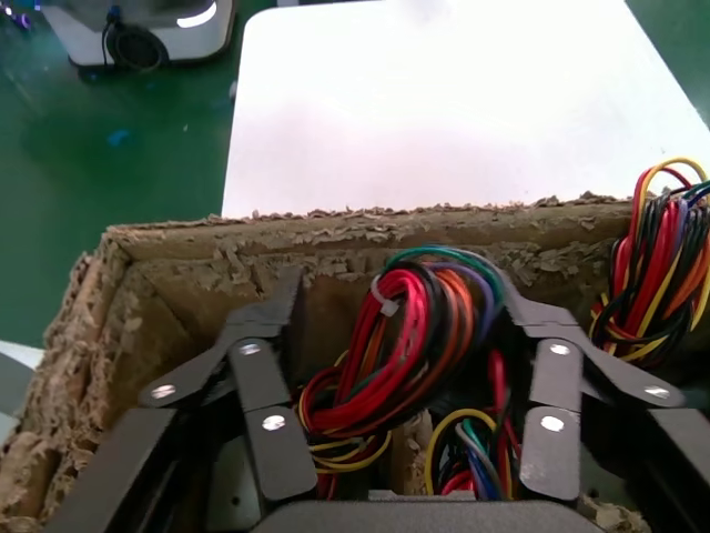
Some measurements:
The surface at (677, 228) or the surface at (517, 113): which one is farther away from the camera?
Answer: the surface at (517, 113)
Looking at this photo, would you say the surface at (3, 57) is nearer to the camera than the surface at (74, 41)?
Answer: no
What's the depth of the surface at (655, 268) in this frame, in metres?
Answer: 0.155 m
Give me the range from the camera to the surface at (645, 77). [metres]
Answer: 0.580 m
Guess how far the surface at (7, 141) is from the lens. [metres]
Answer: 1.758 m
